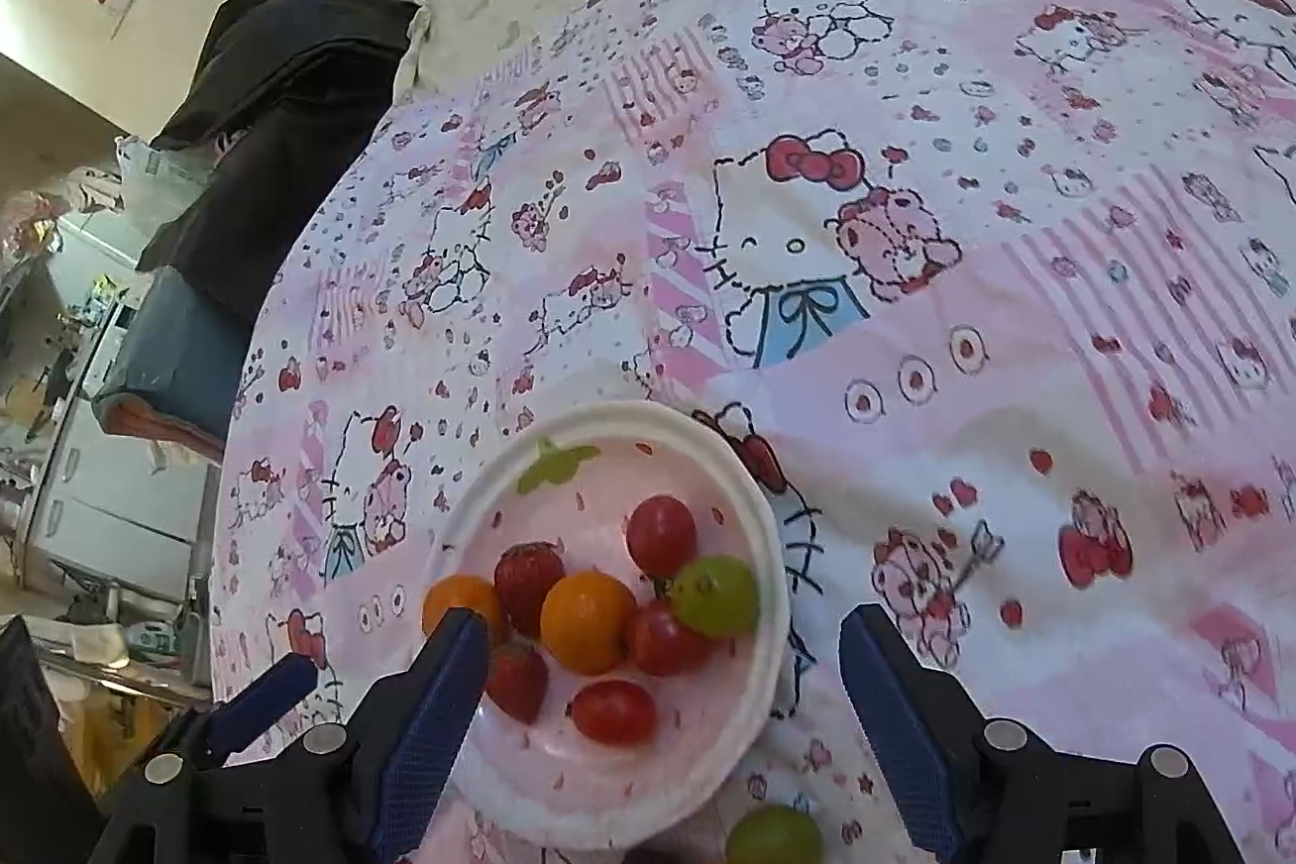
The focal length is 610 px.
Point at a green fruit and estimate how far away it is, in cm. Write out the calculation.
Position in the image: (713, 596)
Edge pixels: (671, 601), (758, 593)
Apparent size = √((758 - 671)² + (601 - 593)²) = 87 px
Physical size ≈ 3.1 cm
Distance from the camera = focal length · physical size / apparent size = 610 · 3.1 / 87 = 21.7 cm
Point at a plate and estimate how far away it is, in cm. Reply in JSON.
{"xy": [565, 789], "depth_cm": 23.8}
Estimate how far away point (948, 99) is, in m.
0.237
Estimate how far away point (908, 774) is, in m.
0.079
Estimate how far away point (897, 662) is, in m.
0.093
